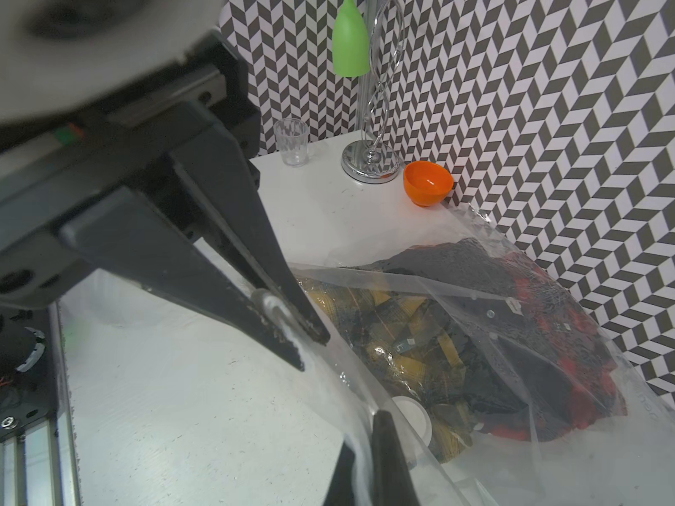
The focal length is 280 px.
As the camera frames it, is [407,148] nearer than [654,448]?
No

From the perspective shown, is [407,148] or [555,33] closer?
[555,33]

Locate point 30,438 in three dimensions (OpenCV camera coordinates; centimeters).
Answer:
(-35.4, 19.9, 33.0)

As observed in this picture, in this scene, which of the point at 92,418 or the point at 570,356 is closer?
the point at 92,418

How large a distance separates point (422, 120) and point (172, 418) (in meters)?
0.664

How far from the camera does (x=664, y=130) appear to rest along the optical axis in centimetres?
32.8

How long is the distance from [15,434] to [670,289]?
82.9 centimetres

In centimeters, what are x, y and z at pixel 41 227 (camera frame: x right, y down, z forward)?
(-7.0, -0.5, 6.9)

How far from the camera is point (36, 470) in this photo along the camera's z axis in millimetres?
315

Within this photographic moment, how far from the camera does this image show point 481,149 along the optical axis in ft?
1.738

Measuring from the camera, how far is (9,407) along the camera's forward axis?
13.24 inches

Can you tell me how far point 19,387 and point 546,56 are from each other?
31.28 inches

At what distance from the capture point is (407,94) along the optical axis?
0.636 m

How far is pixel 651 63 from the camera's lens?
1.045 feet

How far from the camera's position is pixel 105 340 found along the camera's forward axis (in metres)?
0.405

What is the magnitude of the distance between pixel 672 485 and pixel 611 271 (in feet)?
0.916

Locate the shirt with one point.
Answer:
[519,315]

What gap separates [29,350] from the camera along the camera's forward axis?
1.219ft
